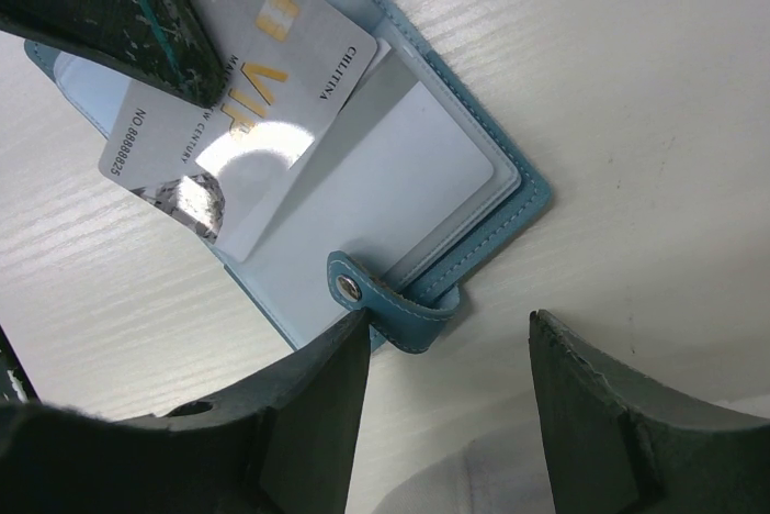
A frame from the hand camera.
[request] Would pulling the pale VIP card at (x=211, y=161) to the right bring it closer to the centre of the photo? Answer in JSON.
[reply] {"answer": "yes"}
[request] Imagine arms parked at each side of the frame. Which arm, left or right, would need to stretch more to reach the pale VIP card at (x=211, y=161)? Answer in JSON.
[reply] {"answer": "right"}
